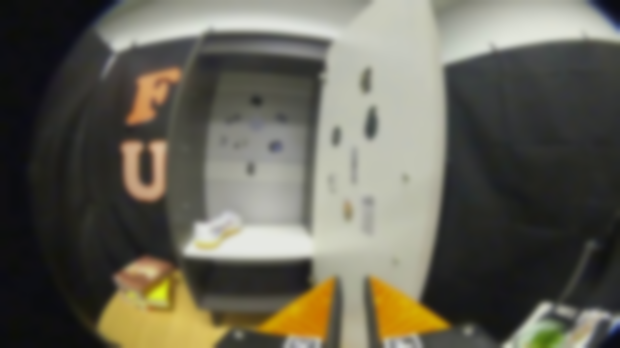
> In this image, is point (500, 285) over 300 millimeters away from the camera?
Yes
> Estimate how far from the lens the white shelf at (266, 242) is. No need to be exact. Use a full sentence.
Judging by eye, the white shelf at (266, 242) is 543 millimeters from the camera.
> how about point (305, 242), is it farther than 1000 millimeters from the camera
No
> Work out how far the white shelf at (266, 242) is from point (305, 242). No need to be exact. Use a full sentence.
Measured point to point, the white shelf at (266, 242) and point (305, 242) are 102 millimeters apart.
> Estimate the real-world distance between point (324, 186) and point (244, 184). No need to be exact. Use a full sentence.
Point (324, 186) and point (244, 184) are 403 millimeters apart.
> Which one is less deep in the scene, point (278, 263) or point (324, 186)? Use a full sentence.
Measured from the camera, the closer of point (278, 263) and point (324, 186) is point (324, 186).
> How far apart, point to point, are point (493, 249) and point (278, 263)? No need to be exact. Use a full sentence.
The straight-line distance between point (493, 249) and point (278, 263) is 899 millimeters.
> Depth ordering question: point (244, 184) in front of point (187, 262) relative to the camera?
No
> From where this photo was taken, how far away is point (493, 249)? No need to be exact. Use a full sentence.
Along the camera's viewing axis, point (493, 249) is 667 millimeters out.
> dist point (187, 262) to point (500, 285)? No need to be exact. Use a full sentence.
The direct distance between point (187, 262) and point (500, 285) works out to 1158 millimeters.
